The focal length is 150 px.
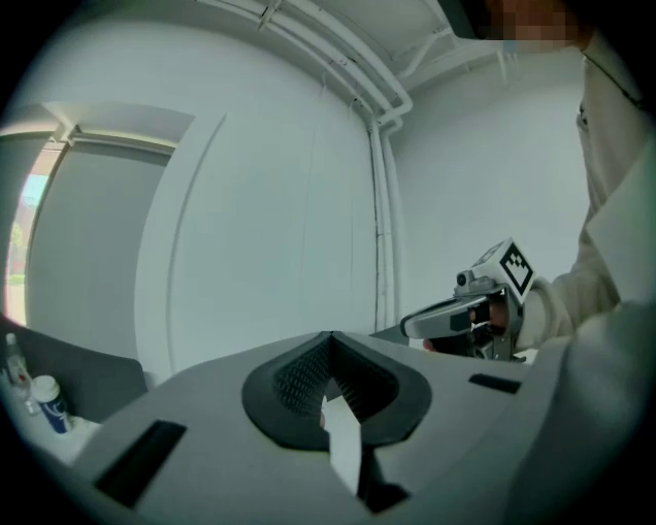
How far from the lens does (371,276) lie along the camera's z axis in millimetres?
965

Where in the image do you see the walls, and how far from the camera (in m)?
(276, 203), 0.580 m

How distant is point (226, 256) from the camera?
0.447 meters

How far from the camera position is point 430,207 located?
1.021 m

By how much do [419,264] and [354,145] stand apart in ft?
3.322

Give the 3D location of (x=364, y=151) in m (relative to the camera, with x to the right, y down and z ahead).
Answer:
(0.302, -0.918, 1.099)

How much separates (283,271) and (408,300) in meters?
0.904

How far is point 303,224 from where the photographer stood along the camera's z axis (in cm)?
66.0

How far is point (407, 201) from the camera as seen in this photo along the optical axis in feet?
3.768

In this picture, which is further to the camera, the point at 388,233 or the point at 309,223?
the point at 388,233

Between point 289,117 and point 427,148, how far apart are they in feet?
3.933

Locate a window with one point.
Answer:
(18, 245)

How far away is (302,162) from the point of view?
679mm

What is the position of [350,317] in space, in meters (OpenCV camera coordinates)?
(0.118, 0.293, 0.804)

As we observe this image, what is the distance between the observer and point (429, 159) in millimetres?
1044

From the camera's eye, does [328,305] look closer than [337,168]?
Yes

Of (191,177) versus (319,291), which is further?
(319,291)

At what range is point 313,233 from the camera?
2.261 feet

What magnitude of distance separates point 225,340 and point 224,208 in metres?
0.430
